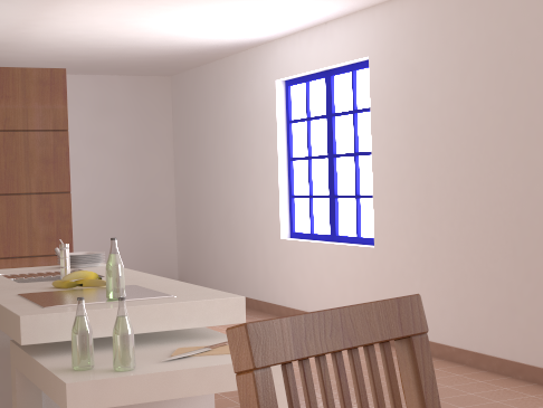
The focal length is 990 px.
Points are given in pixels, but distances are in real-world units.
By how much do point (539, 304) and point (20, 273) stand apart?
114 inches

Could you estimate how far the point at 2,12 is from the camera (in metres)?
7.24

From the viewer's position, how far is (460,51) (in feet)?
20.6

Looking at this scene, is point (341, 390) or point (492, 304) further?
point (492, 304)

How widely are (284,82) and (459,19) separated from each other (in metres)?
2.92

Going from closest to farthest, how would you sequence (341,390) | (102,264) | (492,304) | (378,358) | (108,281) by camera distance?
(341,390)
(108,281)
(102,264)
(492,304)
(378,358)

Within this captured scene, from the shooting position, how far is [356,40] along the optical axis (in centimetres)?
755

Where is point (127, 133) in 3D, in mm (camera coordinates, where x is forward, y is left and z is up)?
(11497, 1640, 807)

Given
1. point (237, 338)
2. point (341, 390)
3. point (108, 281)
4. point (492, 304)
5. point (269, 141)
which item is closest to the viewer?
point (237, 338)

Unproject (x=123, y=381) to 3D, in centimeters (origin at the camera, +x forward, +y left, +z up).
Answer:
(306, 45, -54)

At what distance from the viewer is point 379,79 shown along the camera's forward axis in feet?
23.8

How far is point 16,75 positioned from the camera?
6.36 meters

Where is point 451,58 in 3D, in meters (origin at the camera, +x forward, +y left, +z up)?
(6.39, -1.17, 0.94)

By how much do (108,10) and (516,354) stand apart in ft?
12.3

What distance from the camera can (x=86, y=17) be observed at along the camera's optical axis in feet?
24.6

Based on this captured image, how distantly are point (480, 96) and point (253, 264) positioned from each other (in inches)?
158

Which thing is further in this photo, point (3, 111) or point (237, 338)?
point (3, 111)

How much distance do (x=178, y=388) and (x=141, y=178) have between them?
856 cm

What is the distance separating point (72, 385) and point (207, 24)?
5.32 meters

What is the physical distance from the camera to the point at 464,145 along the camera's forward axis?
6299mm

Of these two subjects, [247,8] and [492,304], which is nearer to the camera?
[492,304]

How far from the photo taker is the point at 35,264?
21.1 feet

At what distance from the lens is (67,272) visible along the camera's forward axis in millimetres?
4642
